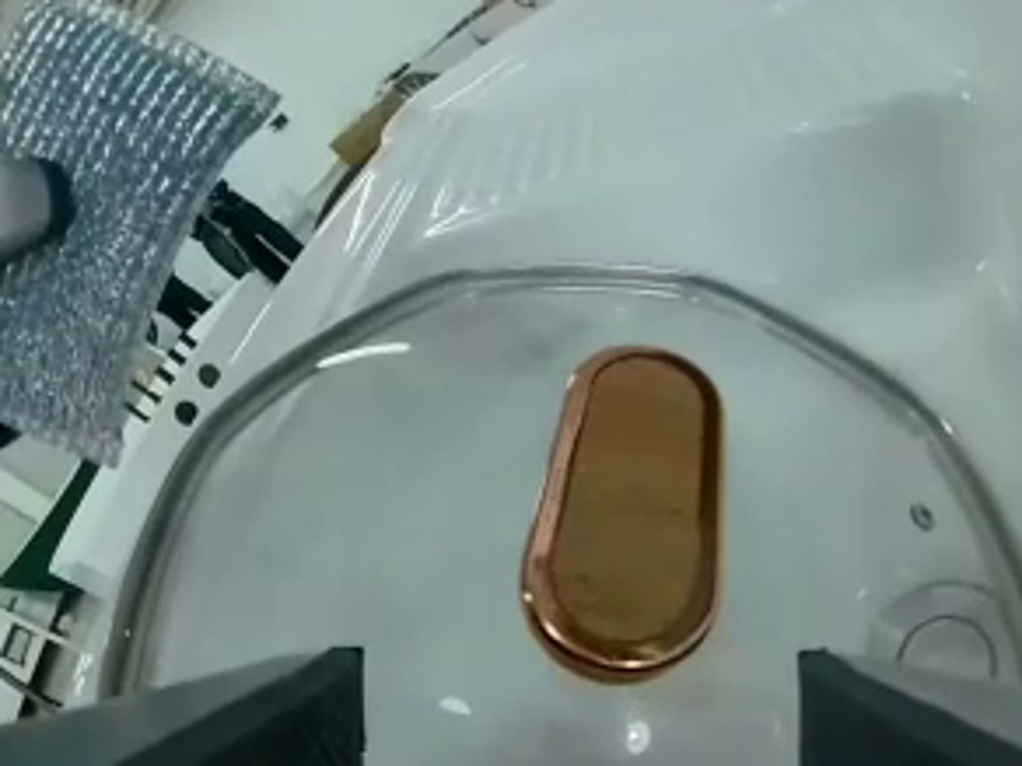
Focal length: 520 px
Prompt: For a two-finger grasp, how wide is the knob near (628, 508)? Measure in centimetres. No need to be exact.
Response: Just about 3 cm.

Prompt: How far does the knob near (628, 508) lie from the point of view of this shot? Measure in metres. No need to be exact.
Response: About 0.10 m.

